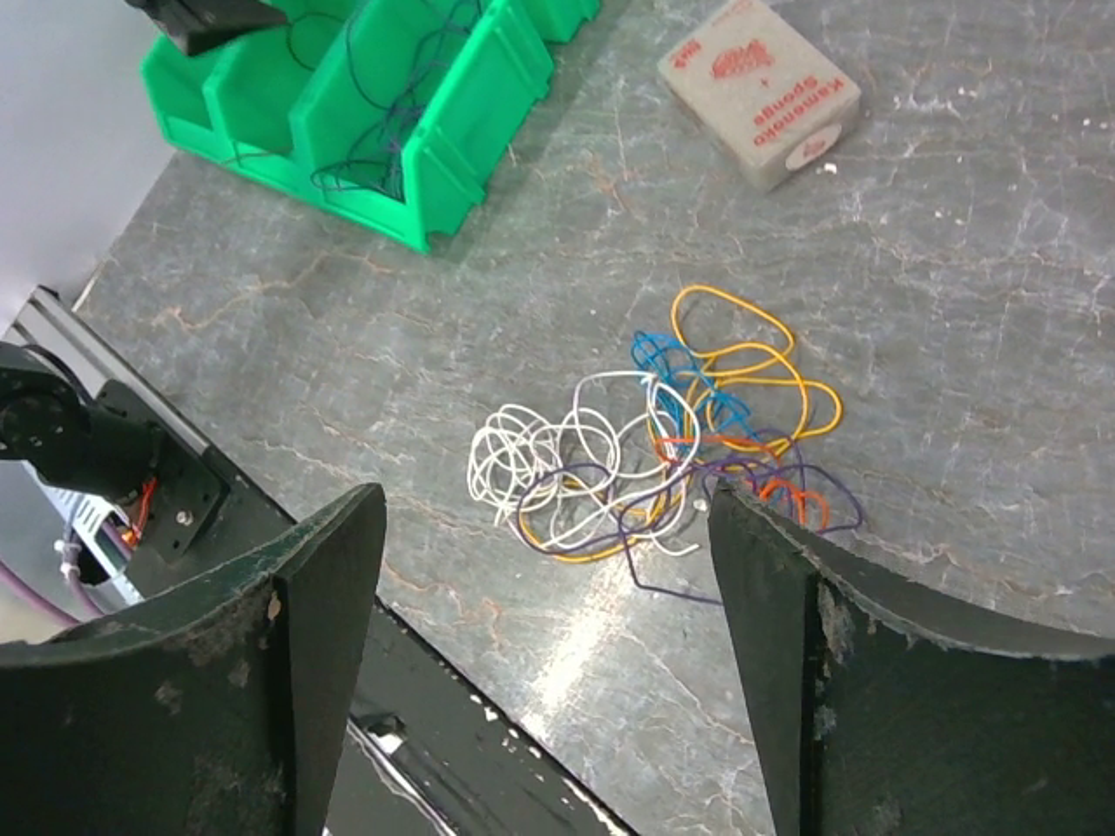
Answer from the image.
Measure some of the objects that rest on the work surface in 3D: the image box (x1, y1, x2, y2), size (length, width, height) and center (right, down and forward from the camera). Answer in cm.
1. white cord: [467, 371, 700, 556], [14.5, 10.1, 2.0], [1.0, 2.2, 38.0] cm

